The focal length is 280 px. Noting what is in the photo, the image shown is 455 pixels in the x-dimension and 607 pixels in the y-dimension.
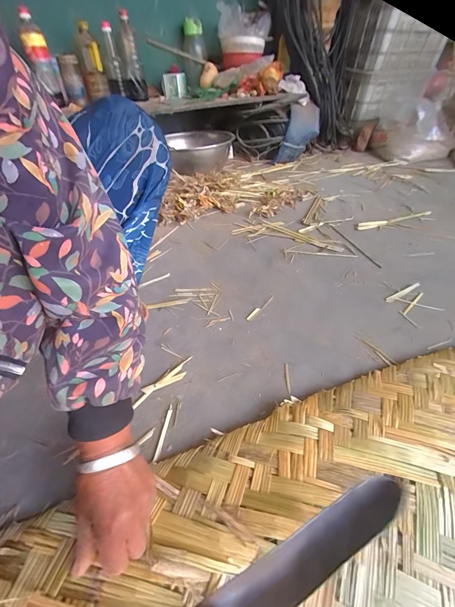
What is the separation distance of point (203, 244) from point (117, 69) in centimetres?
95.6

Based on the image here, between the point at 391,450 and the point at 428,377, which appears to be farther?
the point at 428,377

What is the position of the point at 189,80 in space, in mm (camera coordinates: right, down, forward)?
(-183, -1063, 1343)

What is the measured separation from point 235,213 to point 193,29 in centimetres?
104.1

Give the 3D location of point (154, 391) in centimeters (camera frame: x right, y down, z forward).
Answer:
(-12.4, 14.9, 47.7)

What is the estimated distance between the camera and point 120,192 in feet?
1.10

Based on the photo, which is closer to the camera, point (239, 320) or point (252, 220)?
point (239, 320)

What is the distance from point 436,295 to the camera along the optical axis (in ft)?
2.22

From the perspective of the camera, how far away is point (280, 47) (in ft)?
4.53

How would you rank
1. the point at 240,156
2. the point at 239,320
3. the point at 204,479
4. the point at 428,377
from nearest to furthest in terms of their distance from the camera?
1. the point at 204,479
2. the point at 428,377
3. the point at 239,320
4. the point at 240,156

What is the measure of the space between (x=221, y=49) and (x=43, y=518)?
1.78 metres

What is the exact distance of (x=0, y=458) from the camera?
1.311 ft

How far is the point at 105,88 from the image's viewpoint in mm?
1173

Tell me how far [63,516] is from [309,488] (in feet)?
0.99

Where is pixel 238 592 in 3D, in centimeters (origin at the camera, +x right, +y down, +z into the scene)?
(0.9, 22.2, 21.7)

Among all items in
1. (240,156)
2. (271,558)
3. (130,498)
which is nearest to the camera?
(271,558)

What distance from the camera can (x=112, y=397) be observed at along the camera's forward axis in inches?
11.35

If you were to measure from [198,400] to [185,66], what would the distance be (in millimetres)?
1595

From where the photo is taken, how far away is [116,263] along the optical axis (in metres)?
0.27

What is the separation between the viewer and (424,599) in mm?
294

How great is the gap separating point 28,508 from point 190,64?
1.76m

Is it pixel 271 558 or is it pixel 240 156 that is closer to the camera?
pixel 271 558

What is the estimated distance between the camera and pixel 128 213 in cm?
35.3
